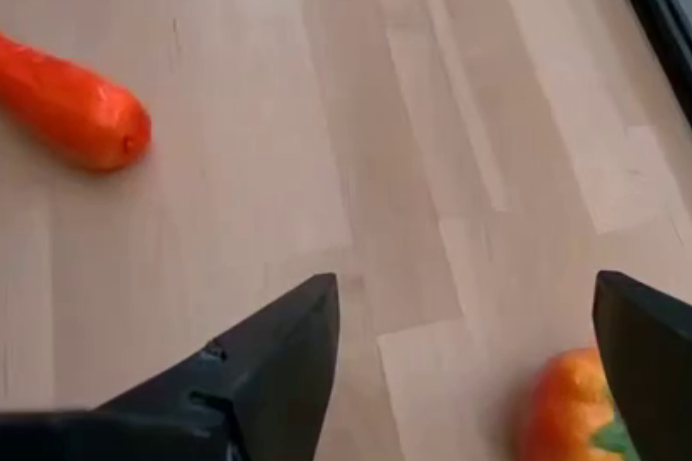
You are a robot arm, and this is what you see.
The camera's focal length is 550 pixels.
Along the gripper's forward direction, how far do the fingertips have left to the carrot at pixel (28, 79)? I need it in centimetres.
17.0 centimetres
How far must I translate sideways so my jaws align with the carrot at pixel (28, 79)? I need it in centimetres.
19.2 centimetres to the left
